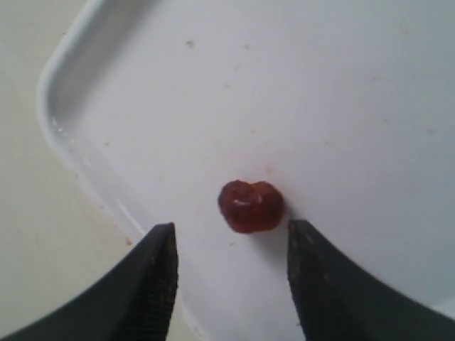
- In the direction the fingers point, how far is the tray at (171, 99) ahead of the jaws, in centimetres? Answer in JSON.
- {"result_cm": 4.7}
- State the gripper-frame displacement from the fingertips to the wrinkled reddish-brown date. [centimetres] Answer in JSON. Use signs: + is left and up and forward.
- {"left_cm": -0.8, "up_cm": 1.0, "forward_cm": 1.0}
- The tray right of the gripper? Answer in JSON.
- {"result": false}
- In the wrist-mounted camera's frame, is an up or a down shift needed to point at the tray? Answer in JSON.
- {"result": "up"}
